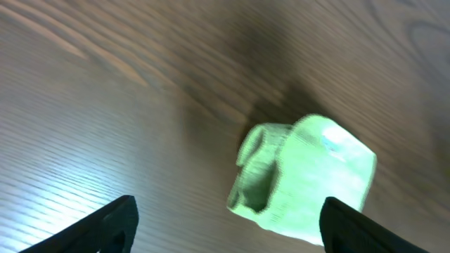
Q1. Does the lime-green cloth located at column 305, row 161 lie left or right of the jaws?
A1. right

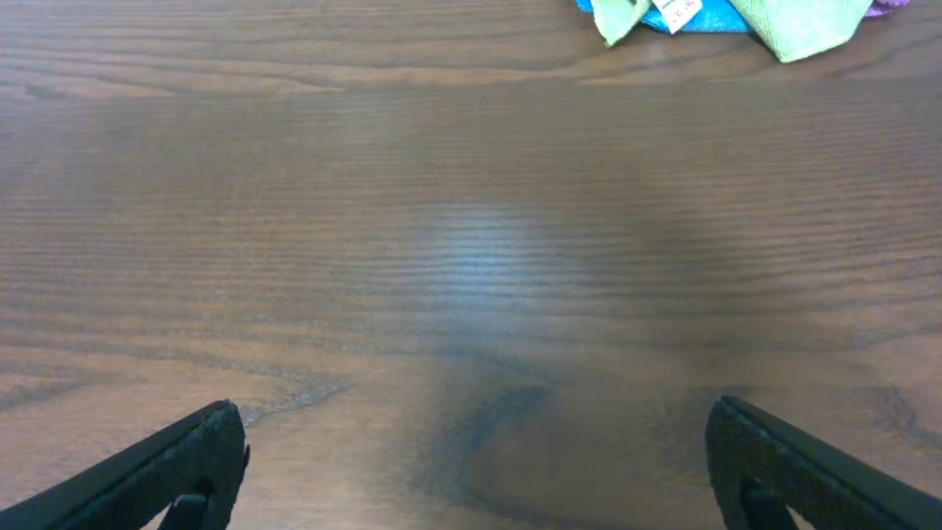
Q2. Does the lime-green cloth located at column 802, row 27 lie left or right of the jaws?
A2. right

